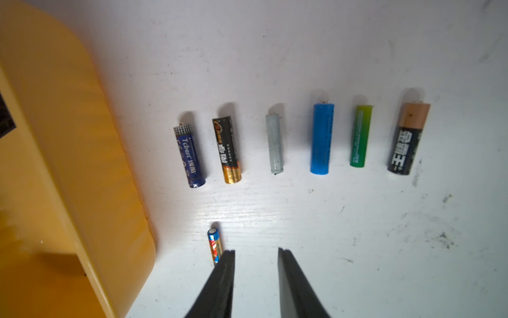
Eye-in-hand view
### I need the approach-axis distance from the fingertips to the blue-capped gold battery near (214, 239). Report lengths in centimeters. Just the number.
5.0

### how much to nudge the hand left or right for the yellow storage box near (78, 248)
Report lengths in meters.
0.099 to the left

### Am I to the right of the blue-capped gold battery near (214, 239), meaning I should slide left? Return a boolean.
true

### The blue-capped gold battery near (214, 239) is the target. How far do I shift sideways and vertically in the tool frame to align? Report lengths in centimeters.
3.6 to the left, 4.4 down

